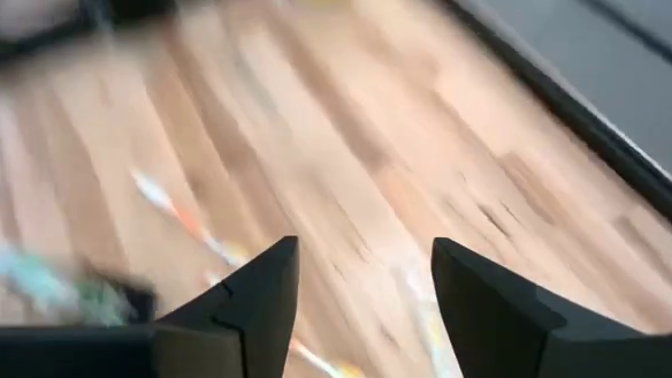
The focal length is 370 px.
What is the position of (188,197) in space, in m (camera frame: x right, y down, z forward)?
(-0.166, 0.010, 0.416)

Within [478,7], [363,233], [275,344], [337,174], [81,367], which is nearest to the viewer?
[81,367]

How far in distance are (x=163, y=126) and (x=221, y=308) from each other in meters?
0.46

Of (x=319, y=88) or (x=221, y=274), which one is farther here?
(x=319, y=88)

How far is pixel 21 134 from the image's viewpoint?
0.47m

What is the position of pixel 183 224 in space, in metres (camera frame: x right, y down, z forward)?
(-0.166, 0.038, 0.401)

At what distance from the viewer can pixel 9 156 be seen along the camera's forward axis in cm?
45.3

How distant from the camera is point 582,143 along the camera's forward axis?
0.43m

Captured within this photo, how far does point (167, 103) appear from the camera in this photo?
0.48 m

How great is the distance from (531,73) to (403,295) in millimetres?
320

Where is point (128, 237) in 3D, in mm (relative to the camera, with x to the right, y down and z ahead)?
(-224, 53, 396)

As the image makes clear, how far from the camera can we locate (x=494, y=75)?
1.568 feet

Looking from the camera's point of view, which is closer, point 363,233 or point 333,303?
point 333,303

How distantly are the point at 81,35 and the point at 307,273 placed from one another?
0.47m

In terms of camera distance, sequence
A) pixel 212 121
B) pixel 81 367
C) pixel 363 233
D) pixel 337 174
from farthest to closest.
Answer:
1. pixel 212 121
2. pixel 337 174
3. pixel 363 233
4. pixel 81 367

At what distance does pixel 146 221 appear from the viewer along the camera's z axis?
405mm

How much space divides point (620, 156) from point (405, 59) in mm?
271

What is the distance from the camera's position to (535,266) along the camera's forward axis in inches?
14.36

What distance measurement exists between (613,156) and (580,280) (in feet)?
0.49

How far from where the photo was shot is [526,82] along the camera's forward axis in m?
0.47

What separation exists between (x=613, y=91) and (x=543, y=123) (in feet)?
0.41

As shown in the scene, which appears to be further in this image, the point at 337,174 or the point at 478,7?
the point at 478,7

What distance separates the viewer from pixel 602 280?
14.00 inches
